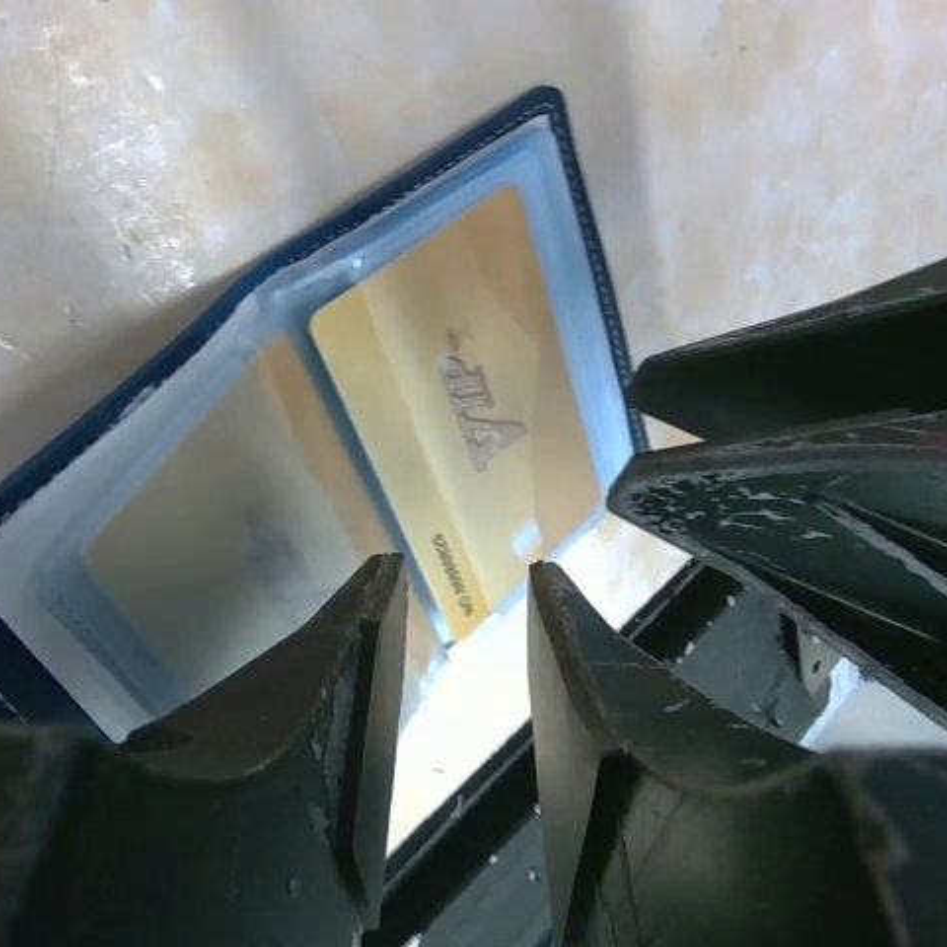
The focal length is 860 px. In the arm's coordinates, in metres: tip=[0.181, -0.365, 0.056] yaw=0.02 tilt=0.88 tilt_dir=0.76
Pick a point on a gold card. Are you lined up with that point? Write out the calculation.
Gold card: at (437, 344)
Where the gripper would land, going straight down: (368, 539)
Gap right in the picture ≈ 0.016 m
Gap up in the picture ≈ 0.037 m
Picture right, in the arm's axes = (cos(yaw), sin(yaw)) = (cos(0.02), sin(0.02)) = (1.000, 0.020)
Picture up, in the arm's axes = (-sin(yaw), cos(yaw)) = (-0.020, 1.000)
Move = gap right × picture right + gap up × picture up = 0.016 × (1.000, 0.020) + 0.037 × (-0.020, 1.000) = (0.015, 0.037) m
Target = tip + move = (0.181, -0.365) + (0.015, 0.037) = (0.196, -0.328) m
Distance to move = √(0.015² + 0.037²) = 0.040 m
Lined up (within 0.02 m)? 0.040 ≥ 0.02, so no
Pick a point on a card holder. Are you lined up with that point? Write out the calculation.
Card holder: at (379, 409)
Where the gripper would land, going straight down: (368, 539)
Gap right in the picture ≈ 0.003 m
Gap up in the picture ≈ 0.026 m
Picture right, in the arm's axes = (cos(yaw), sin(yaw)) = (cos(0.02), sin(0.02)) = (1.000, 0.020)
Picture up, in the arm's axes = (-sin(yaw), cos(yaw)) = (-0.020, 1.000)
Move = gap right × picture right + gap up × picture up = 0.003 × (1.000, 0.020) + 0.026 × (-0.020, 1.000) = (0.002, 0.026) m
Target = tip + move = (0.181, -0.365) + (0.002, 0.026) = (0.183, -0.339) m
Distance to move = √(0.002² + 0.026²) = 0.026 m
Lined up (within 0.02 m)? 0.026 ≥ 0.02, so no
